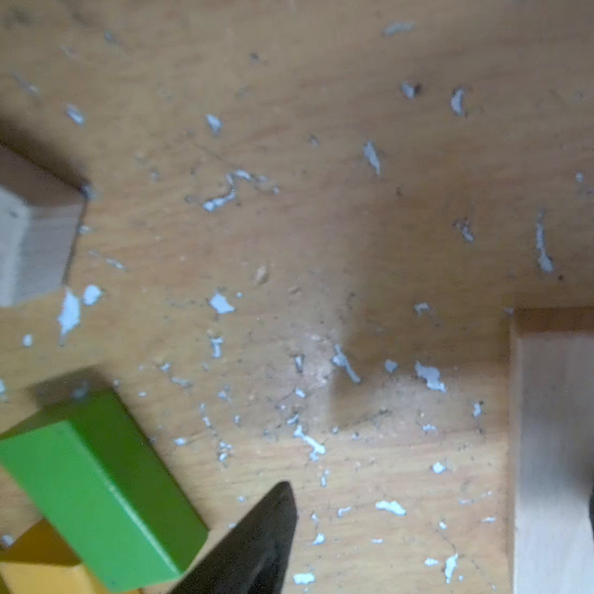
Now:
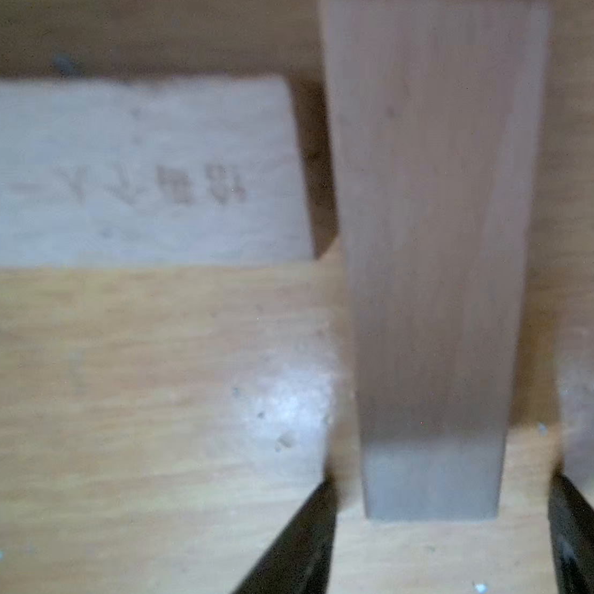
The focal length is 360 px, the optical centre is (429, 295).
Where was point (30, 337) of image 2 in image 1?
out of view
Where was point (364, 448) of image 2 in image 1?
moved
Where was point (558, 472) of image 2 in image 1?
moved
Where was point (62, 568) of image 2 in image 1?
out of view
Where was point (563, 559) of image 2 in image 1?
on the gripper
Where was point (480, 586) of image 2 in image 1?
out of view
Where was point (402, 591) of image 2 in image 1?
out of view
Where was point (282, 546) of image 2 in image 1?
on the gripper
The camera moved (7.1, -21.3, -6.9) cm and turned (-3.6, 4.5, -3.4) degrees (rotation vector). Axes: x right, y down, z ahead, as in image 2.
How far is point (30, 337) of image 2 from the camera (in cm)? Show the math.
In image 1: out of view, so can't triangulate
Depth: about 7.4 cm
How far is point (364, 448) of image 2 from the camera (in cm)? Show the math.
In image 1: it moved, so can't triangulate
Depth: about 6.8 cm
